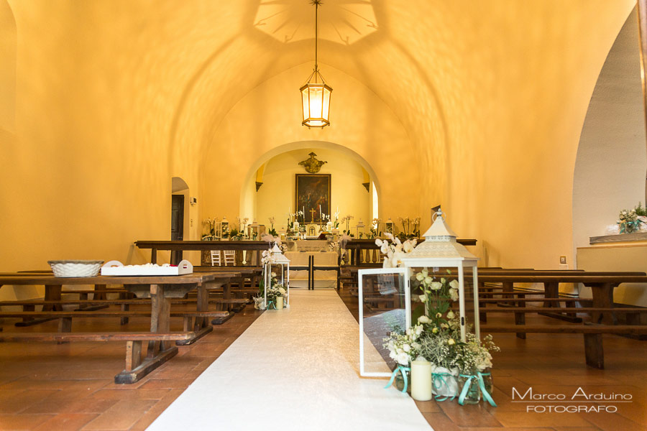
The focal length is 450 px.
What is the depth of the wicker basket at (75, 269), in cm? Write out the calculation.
Endpoints: (48, 263), (103, 263)
True span: about 34.2 cm
Apparent span = 103 - 48 = 55 px
Distance = focal length * true span / apparent span = 450 * 34.2 / 55 = 279.8 cm
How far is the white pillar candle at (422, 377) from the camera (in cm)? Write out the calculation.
Endpoints: (420, 359), (421, 401)
True span: about 20.9 cm
Apparent span = sqrt((421 - 420)^2 + (401 - 359)^2) = 42 px
Distance = focal length * true span / apparent span = 450 * 20.9 / 42 = 223.9 cm
